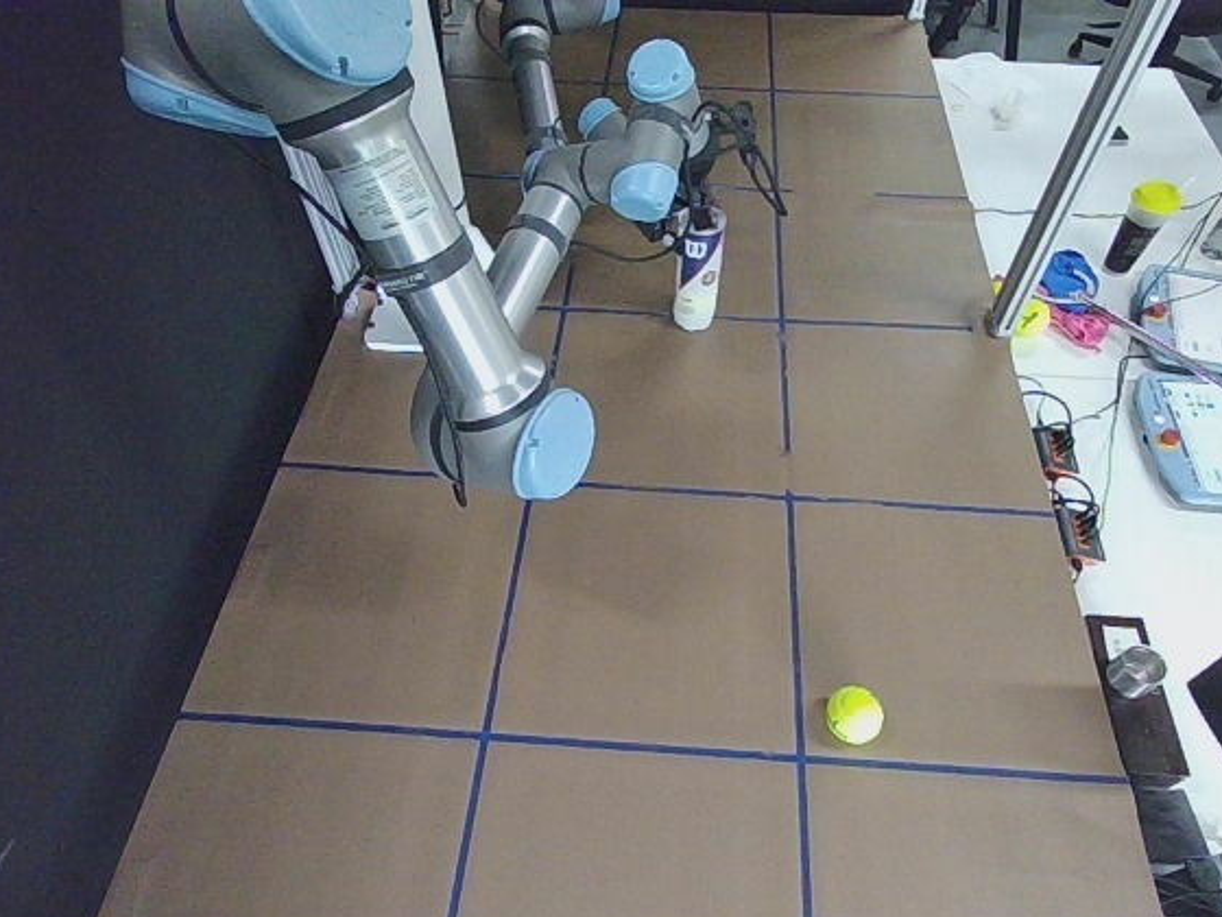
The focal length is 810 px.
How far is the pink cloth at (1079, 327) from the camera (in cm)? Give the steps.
Edges: (1050, 317), (1108, 337)
Physical size ≈ 11.5 cm
Apparent size = √((1108 - 1050)² + (337 - 317)²) = 61 px
Depth = focal length · physical size / apparent size = 810 · 11.5 / 61 = 152.7 cm
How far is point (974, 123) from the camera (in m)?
2.045
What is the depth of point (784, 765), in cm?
100.0
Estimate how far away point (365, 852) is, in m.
0.941
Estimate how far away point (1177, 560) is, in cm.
129.9
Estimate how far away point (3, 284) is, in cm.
78.7
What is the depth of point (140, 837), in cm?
95.2
